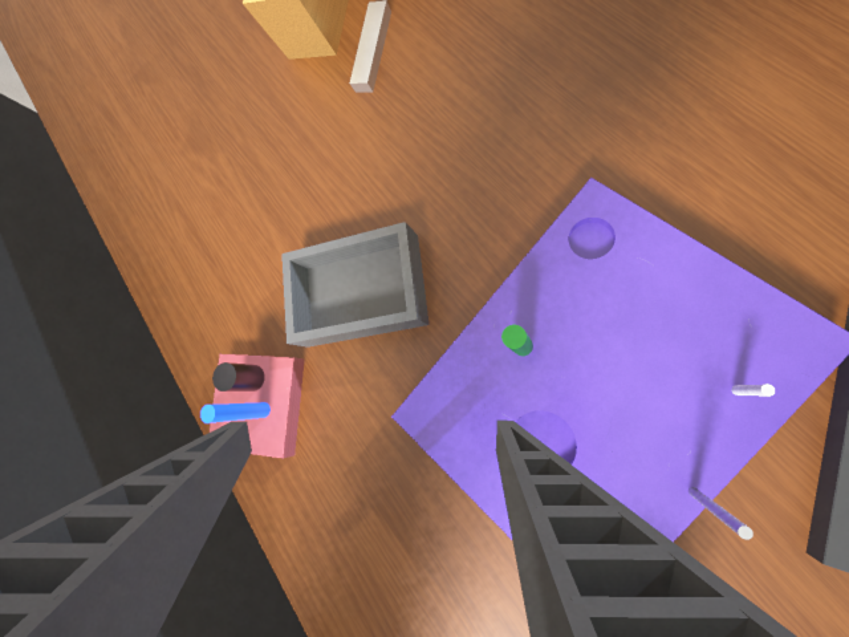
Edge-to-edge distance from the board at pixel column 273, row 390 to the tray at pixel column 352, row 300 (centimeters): 1.0cm
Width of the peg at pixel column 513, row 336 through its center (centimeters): 1.2cm
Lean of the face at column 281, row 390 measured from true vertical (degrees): 89°
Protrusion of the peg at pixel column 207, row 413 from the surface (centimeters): 5.5cm
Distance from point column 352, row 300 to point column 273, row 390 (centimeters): 9.3cm
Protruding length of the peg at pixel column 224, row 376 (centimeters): 3.1cm
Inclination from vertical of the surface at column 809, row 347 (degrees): 90°
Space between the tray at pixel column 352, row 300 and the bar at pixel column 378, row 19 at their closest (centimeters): 13.8cm
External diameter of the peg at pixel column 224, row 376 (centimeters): 2.1cm
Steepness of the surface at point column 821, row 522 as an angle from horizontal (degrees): 90°
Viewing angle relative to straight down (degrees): 20°
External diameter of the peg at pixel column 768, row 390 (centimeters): 0.5cm
